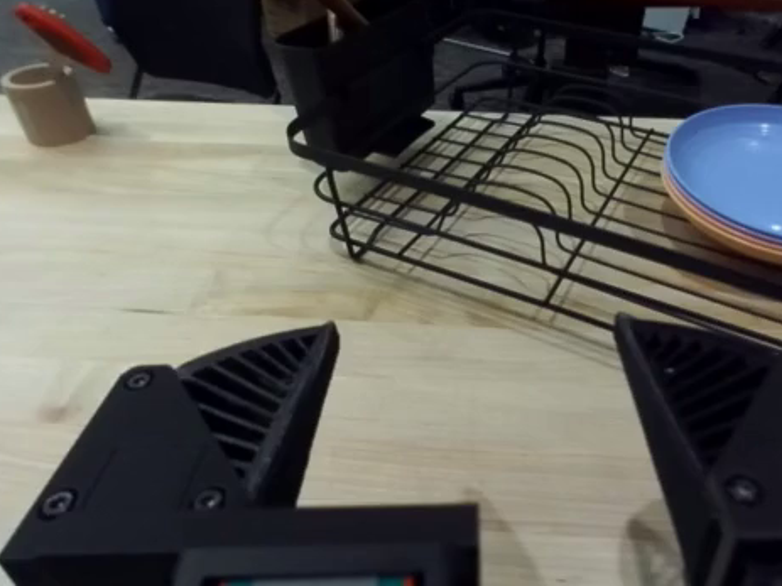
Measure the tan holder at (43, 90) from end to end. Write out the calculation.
True span ~ 7.8 cm
Edges: (31, 65), (66, 144)
Span in pixels = sqrt((66 - 31)**2 + (144 - 65)**2) = 86 px
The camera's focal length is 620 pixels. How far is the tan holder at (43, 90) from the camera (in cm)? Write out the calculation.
Depth = focal length * true span / span in pixels = 620 * 7.8 / 86 = 56.2 cm
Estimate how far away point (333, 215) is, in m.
0.495
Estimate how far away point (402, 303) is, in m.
0.417
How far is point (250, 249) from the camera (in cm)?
46.2
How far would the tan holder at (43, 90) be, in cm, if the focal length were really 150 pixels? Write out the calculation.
Depth = focal length * true span / span in pixels = 150 * 7.8 / 86 = 13.6 cm
